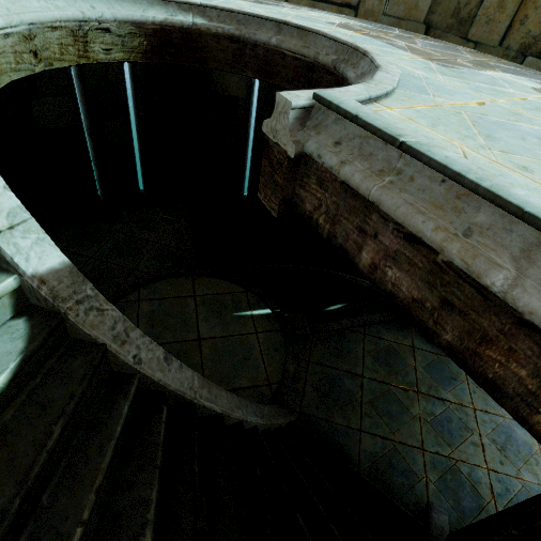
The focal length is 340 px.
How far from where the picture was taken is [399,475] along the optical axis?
479cm

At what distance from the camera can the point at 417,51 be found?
3.94 metres

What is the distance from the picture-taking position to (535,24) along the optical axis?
4.16 metres

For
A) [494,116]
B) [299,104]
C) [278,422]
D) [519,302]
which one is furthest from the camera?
[278,422]

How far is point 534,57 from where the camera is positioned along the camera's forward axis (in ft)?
13.9

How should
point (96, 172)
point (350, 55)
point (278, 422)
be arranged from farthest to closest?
point (96, 172) → point (278, 422) → point (350, 55)

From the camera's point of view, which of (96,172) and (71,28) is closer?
(71,28)

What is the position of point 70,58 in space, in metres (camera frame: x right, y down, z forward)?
(-2.13, -2.26, 3.63)

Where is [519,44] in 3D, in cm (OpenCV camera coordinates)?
(322, -293, 436)

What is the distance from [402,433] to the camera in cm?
522

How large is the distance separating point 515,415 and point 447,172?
0.94 metres

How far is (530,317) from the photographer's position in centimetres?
109

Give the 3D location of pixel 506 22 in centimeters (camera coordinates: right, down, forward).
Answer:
(313, -328, 446)

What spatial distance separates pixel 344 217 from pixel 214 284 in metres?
5.40

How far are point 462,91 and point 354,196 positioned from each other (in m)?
1.89

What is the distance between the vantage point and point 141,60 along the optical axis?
4.14 m

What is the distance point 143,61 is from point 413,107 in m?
3.51

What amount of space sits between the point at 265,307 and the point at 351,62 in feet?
14.5

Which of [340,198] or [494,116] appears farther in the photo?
[494,116]

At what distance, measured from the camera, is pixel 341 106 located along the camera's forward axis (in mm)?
1645

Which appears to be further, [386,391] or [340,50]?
[386,391]

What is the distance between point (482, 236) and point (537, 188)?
0.54 m

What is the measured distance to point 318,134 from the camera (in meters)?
1.77
